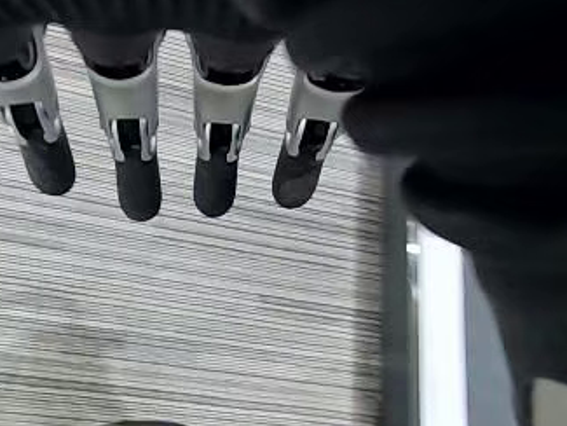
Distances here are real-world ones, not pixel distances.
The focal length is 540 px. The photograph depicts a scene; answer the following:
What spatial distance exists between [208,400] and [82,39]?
1.696 feet

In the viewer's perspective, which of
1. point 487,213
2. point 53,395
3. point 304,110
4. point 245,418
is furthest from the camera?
point 245,418

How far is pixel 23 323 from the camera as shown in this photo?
516 mm

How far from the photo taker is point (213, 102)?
0.509ft

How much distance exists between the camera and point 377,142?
80mm

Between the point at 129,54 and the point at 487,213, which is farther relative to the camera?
the point at 129,54

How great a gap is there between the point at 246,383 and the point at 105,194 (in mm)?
264

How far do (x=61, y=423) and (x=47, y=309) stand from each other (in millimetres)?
118

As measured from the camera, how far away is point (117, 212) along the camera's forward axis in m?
0.59

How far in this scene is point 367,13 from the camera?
0.218ft

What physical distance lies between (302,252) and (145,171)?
1.647 ft

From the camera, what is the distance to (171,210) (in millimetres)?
620

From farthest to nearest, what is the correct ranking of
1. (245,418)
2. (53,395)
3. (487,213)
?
(245,418)
(53,395)
(487,213)

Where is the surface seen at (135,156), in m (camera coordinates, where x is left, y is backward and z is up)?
(0.047, -0.172, 0.018)

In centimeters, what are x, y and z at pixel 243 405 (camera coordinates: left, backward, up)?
(4.3, -58.4, -21.4)

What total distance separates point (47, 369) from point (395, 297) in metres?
0.39

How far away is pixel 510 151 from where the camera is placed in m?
0.07

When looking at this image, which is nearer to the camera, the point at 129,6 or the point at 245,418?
the point at 129,6

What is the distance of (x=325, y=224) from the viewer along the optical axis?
0.70 metres

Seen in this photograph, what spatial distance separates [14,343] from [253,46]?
49.9 centimetres

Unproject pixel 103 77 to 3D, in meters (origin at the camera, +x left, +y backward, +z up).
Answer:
(0.045, -0.139, 0.033)

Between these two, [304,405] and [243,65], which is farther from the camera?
[304,405]

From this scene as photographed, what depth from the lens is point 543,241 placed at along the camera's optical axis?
0.07 meters
